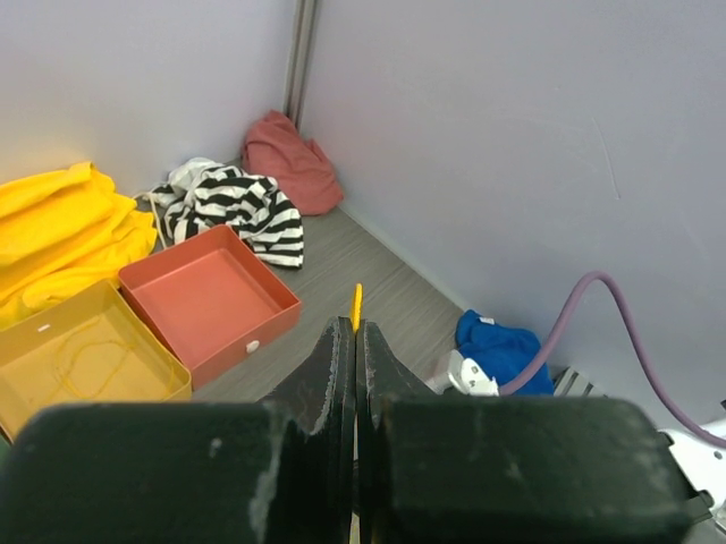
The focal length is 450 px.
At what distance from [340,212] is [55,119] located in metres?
0.482

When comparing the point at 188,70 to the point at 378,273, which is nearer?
the point at 188,70

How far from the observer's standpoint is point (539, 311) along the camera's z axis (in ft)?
2.509

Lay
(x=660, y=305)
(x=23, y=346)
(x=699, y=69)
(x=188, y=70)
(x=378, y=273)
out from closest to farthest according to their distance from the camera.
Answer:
(x=699, y=69)
(x=23, y=346)
(x=660, y=305)
(x=188, y=70)
(x=378, y=273)

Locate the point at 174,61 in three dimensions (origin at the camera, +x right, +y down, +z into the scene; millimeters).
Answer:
(-285, -320, 662)

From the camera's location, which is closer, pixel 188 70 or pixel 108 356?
pixel 108 356

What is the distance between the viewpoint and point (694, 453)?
347mm

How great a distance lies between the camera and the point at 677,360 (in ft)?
2.126

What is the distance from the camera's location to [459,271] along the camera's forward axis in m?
0.839

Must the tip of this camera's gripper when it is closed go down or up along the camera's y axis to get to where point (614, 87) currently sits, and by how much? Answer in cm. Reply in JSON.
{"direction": "up", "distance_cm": 24.5}

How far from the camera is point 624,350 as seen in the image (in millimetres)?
701

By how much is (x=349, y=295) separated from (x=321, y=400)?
692mm

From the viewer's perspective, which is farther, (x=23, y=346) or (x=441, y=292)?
(x=441, y=292)

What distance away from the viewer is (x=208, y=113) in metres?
0.778

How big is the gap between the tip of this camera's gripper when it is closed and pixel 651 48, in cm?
54.7

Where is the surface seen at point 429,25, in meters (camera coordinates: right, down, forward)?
(0.095, -0.365, 0.647)

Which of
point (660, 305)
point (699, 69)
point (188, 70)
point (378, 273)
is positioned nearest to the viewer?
point (699, 69)

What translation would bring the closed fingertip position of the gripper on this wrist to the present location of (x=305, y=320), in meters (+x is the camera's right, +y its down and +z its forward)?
(-0.090, 0.055, 0.566)

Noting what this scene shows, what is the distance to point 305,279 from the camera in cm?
76.5

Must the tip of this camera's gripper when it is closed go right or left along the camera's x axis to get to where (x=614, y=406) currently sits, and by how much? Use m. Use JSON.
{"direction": "right", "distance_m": 0.023}

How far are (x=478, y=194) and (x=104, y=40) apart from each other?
22.62 inches

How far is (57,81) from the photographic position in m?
0.561

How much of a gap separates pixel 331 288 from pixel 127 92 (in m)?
0.427

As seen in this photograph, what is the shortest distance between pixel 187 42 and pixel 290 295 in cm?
40.8

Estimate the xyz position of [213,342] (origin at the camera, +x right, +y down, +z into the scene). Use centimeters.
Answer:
(-22.0, 10.0, 65.0)

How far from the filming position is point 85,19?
1.773ft

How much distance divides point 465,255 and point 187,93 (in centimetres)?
54.6
